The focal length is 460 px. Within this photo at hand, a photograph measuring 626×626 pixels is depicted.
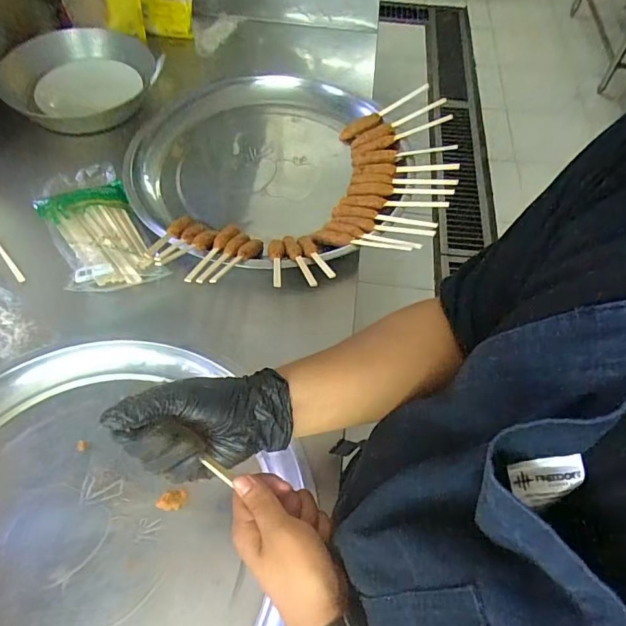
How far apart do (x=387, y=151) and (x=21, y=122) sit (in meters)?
0.667

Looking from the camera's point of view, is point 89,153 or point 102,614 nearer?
point 102,614

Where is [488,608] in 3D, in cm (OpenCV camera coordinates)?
(7.9, 13.4, 20.2)

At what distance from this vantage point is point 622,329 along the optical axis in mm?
203

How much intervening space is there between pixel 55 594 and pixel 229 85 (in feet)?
2.892

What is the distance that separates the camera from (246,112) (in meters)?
0.945

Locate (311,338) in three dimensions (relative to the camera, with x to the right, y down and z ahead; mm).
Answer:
(-3, 38, 672)

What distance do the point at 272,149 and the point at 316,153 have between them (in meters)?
0.082

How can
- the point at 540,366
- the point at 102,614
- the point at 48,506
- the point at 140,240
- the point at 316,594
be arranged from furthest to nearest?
the point at 140,240, the point at 48,506, the point at 102,614, the point at 316,594, the point at 540,366

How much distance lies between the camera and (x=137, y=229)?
0.736 meters

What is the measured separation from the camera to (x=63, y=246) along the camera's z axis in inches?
27.93

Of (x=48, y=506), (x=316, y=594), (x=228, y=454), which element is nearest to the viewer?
(x=316, y=594)

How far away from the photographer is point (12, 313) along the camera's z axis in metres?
0.648

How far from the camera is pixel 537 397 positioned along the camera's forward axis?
0.228 m

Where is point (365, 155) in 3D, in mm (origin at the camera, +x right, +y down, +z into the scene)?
(94, -284, 842)

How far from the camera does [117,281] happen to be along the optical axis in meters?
0.687

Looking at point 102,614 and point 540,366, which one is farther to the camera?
point 102,614

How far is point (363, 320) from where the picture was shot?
661 mm

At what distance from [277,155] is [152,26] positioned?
0.624 metres

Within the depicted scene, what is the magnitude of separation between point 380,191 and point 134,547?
0.617 metres

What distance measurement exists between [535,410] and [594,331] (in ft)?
0.152

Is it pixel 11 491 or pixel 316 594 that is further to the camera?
pixel 11 491

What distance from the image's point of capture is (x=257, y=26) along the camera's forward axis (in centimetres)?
118.3
